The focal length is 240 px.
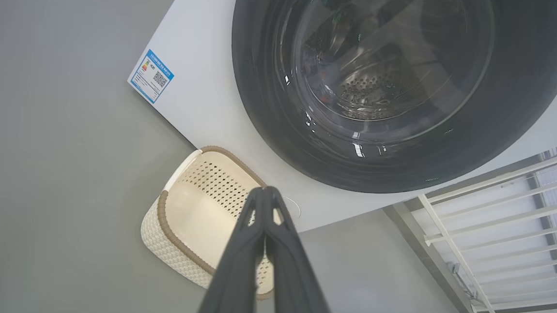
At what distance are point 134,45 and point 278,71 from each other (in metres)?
0.428

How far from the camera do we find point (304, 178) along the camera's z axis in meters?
0.540

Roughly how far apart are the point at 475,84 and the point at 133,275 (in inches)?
24.00

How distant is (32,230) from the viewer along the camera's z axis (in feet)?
1.016

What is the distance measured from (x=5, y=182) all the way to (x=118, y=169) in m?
0.154

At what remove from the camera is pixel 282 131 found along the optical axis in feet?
1.417

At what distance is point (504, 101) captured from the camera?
1.090 feet

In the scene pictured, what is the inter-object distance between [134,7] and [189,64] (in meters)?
0.394

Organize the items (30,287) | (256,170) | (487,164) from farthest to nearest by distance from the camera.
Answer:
1. (256,170)
2. (487,164)
3. (30,287)

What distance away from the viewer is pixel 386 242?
1.275 meters

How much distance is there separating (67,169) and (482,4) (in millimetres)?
652

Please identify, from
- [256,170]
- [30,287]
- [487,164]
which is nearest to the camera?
[30,287]

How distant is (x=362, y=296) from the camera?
2.873 ft

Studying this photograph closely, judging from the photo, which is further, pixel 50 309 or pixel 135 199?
pixel 135 199

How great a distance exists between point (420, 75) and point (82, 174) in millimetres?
580

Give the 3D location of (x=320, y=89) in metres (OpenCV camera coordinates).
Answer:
(0.077, -0.122, 0.435)

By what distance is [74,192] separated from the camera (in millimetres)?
366

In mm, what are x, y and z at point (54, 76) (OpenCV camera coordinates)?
(-417, -149, 410)

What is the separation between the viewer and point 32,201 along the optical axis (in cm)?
32.2

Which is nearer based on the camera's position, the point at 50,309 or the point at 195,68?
the point at 50,309

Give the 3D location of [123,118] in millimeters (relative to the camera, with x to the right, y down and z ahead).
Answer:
(-327, -80, 482)

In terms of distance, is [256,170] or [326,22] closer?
[326,22]

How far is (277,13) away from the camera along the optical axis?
345 millimetres
